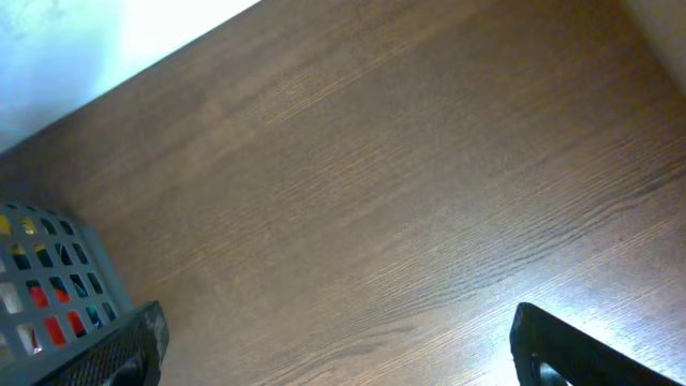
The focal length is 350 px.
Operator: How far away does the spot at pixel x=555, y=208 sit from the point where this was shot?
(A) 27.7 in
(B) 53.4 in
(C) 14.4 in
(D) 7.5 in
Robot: C
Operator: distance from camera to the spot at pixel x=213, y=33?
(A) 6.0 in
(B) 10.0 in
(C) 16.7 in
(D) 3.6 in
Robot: C
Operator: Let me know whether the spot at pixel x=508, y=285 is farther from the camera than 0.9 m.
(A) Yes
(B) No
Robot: B
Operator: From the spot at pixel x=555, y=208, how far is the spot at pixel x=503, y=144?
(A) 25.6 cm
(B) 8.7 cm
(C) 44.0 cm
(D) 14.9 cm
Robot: B
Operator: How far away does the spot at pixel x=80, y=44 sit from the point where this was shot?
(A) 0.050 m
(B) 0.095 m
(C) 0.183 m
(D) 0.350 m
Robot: D
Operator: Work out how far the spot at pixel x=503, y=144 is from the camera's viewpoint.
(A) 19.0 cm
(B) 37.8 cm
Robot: B
